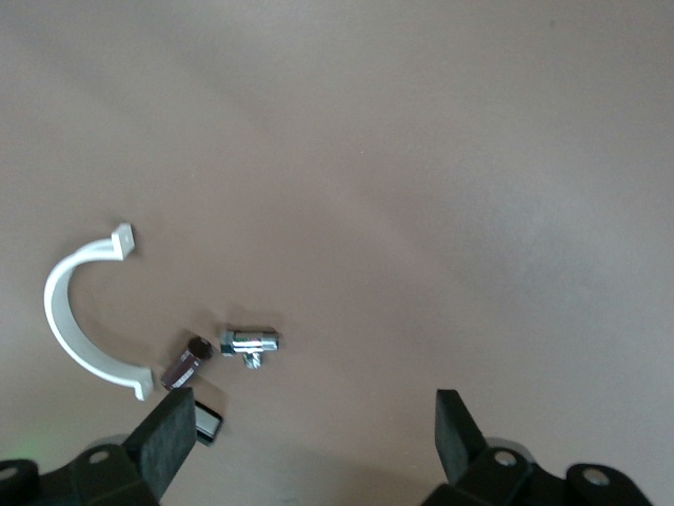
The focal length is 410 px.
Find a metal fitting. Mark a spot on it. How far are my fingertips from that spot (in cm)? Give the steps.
Where the fingertips would meet: pixel (314, 412), depth: about 16.4 cm
Metal fitting: pixel (244, 343), depth: about 41.9 cm
Forward = object depth - fingertip depth = 41.9 - 16.4 = 25.5 cm
Right of the fingertips: about -8.8 cm
Down from the fingertips: about 2.6 cm
Distance = sqrt(forward^2 + right^2 + down^2) = sqrt(25.5^2 + (-8.8)^2 + 2.6^2) = 27.1 cm
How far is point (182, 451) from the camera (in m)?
0.139
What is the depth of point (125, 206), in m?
0.385
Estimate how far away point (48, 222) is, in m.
0.396
